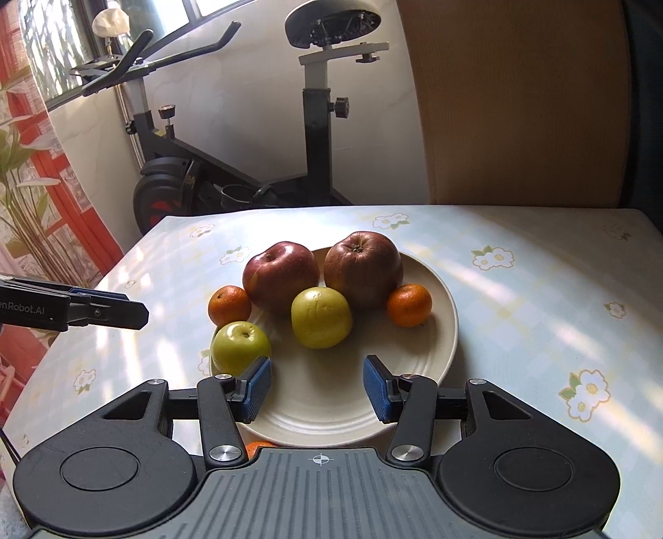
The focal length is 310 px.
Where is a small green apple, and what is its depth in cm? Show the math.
Location: (238, 343)
Edges: (213, 362), (262, 331)
Apparent span = √((262 - 213)² + (362 - 331)²) = 58 px
Actual span ≈ 4.4 cm
Distance from the camera = focal length · actual span / apparent span = 310 · 4.4 / 58 = 23.5 cm
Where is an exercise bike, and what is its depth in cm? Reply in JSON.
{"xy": [182, 180], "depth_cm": 87.3}
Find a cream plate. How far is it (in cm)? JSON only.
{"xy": [316, 405], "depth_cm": 21.2}
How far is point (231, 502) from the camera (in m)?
0.044
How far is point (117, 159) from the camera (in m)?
1.050
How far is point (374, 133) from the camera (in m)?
0.915
